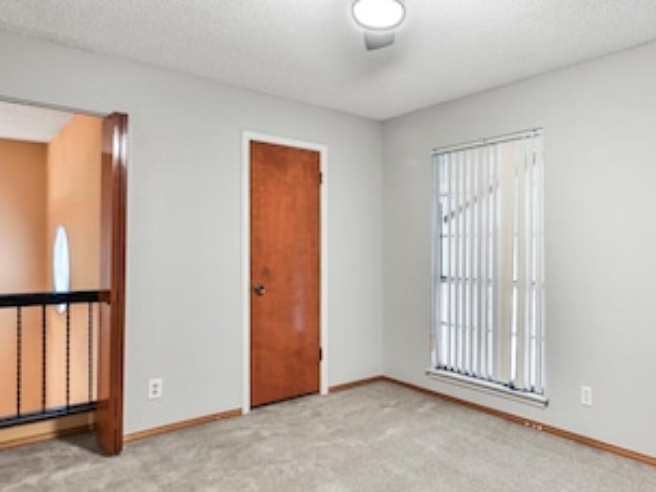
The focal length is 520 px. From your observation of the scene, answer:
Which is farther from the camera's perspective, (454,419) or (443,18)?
(454,419)

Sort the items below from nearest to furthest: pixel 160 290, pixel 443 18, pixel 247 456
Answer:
pixel 443 18
pixel 247 456
pixel 160 290

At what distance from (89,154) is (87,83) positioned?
1.44m

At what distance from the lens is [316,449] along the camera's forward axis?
3337mm

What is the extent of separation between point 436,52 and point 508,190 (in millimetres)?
1173

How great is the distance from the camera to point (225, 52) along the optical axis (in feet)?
11.7

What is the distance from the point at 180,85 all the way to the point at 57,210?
3.08 meters

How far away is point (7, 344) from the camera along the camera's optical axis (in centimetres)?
663

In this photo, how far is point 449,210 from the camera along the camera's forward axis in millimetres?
4331

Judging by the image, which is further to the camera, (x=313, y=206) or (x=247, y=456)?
(x=313, y=206)

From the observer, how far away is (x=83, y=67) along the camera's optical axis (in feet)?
12.1

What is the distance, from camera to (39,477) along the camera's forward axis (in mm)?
3189

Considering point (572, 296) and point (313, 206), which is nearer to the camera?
point (572, 296)

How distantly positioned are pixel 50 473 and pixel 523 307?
123 inches

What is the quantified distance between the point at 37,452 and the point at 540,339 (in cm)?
336

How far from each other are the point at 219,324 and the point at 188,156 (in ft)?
4.11

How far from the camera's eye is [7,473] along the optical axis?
329 cm

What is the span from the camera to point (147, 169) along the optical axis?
390 cm

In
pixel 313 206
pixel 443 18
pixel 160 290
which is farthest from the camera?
pixel 313 206

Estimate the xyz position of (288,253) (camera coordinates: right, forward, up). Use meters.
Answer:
(-0.27, 4.51, -0.07)

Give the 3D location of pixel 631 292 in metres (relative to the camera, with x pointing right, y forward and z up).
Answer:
(1.88, 2.94, -0.29)

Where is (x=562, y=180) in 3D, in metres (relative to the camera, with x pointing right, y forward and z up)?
(1.62, 3.37, 0.45)

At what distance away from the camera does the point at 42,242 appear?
695 centimetres
